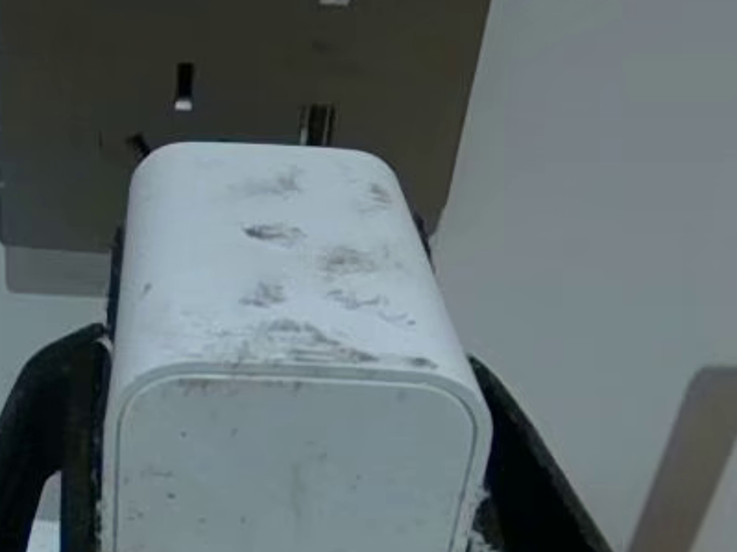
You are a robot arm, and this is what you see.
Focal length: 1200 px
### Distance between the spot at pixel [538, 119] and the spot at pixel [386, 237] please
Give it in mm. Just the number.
126

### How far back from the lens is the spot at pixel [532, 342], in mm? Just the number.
254

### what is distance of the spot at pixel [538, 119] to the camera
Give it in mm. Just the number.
232

